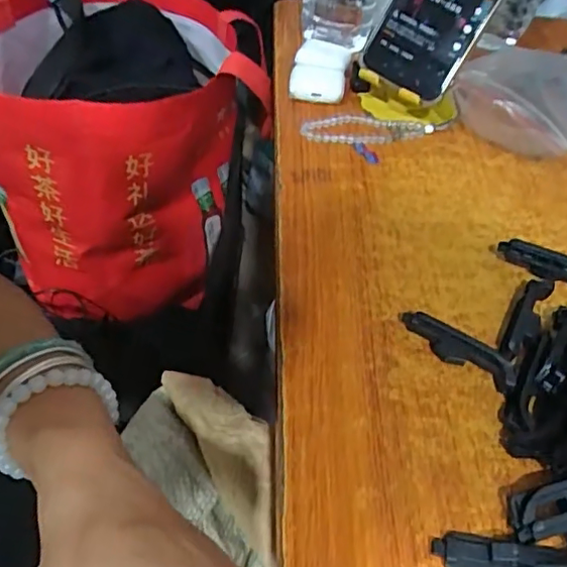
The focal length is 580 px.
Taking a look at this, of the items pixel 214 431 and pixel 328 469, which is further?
pixel 214 431

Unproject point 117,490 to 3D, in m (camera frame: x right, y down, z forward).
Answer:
(-0.059, 0.074, 0.208)

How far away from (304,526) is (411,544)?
0.053 meters

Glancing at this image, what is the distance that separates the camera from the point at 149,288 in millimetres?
715

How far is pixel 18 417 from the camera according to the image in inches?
9.71

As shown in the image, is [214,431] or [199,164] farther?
[199,164]

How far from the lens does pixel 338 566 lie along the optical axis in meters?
0.272

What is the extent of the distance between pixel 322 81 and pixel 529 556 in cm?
40.7

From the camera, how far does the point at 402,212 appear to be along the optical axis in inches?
17.55

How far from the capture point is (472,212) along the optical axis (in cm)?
44.4

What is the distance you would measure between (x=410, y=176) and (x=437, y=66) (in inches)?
3.94

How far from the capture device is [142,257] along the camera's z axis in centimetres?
68.1

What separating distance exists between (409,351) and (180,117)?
13.86 inches

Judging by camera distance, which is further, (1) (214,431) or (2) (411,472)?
(1) (214,431)

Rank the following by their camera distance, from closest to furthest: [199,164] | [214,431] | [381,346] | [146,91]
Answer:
[381,346] < [214,431] < [146,91] < [199,164]

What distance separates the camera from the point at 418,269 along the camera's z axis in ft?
1.320

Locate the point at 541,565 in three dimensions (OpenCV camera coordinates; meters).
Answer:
(0.119, 0.130, 0.262)

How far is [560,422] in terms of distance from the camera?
309mm

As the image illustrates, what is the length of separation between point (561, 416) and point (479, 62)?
13.30 inches

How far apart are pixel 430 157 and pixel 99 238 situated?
359 mm

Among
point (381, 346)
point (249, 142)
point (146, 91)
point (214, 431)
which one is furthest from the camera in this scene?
point (249, 142)

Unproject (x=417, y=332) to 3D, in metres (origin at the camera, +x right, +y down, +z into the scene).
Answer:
(0.083, 0.031, 0.358)

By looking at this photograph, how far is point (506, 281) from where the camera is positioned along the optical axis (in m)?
0.401
